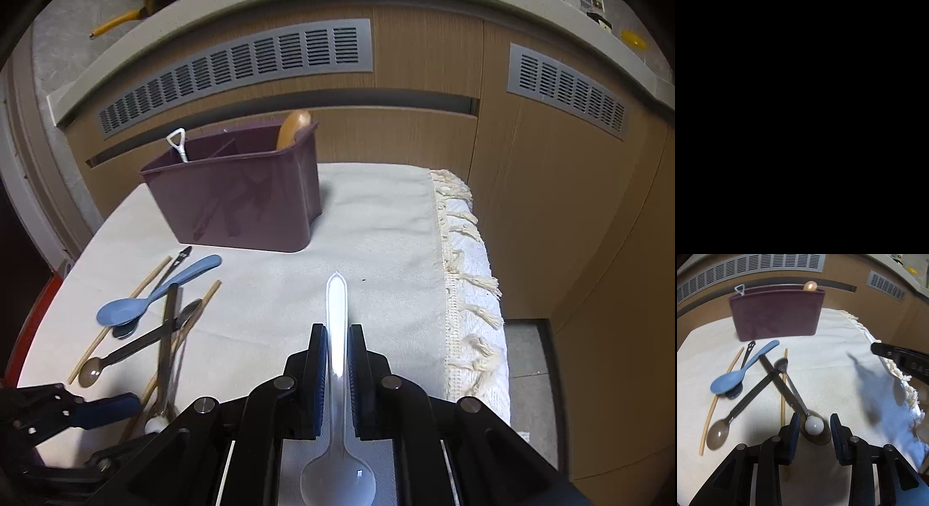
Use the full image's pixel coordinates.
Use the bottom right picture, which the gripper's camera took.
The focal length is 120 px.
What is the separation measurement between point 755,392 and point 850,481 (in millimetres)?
169

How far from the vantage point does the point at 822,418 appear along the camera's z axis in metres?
0.142

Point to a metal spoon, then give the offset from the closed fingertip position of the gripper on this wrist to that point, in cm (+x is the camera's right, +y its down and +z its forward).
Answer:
(781,365), offset (-4.7, -6.3, 6.1)

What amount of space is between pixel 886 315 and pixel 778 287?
1.808ft

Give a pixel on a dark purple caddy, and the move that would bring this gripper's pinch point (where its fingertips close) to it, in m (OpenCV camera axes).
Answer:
(777, 312), offset (-0.062, -0.165, 0.065)

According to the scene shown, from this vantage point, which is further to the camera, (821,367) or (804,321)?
(804,321)

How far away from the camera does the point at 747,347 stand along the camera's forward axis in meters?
0.215

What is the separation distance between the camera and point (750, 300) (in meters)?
0.160

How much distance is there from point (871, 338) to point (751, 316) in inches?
11.48

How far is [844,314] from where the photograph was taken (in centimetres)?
36.1

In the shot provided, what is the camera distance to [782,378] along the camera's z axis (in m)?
0.176

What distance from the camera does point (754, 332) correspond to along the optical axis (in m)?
0.218

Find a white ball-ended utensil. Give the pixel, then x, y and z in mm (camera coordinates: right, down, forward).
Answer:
(814,425), at (12, 49, 121)

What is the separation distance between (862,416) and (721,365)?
25.1 centimetres

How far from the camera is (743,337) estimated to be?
0.721ft

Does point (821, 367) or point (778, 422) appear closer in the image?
point (778, 422)

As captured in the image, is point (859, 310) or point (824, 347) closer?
point (824, 347)

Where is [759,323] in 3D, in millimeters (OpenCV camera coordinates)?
(-87, -109, 205)

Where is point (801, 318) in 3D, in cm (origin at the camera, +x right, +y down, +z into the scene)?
(-0.4, -12.2, 21.3)

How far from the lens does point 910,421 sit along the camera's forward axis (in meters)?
0.137

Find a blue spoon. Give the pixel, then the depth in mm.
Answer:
[737, 376], 165 mm
